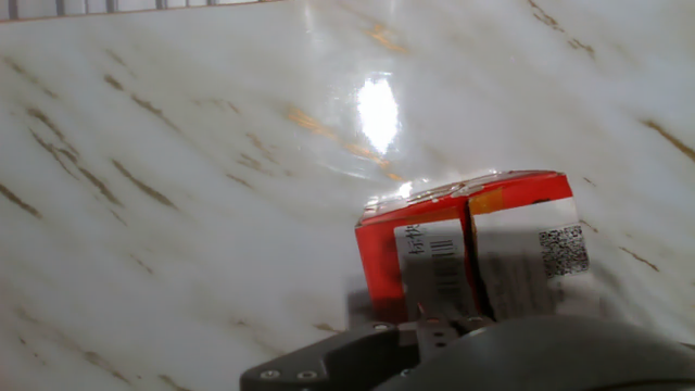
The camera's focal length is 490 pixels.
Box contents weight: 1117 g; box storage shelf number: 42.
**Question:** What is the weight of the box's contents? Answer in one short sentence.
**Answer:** The box's contents weigh 1117 g.

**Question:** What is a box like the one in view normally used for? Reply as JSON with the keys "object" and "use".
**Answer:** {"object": "box", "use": "packing, storing or shipping items"}

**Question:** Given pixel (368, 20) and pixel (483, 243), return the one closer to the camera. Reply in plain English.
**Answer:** Between pixel (368, 20) and pixel (483, 243), the lens is nearest to pixel (483, 243).

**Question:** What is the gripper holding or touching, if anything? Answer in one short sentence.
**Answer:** The gripper appears to be at the near edge of a red box with white labels.

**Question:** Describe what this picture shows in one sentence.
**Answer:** A dark gripper reaches toward a red box with white labels on a shiny white marble-patterned surface with brown and gold streaks.

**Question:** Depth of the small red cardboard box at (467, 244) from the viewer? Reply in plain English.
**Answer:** The distance between the camera and the small red cardboard box at (467, 244) comes out to 10.7 in.

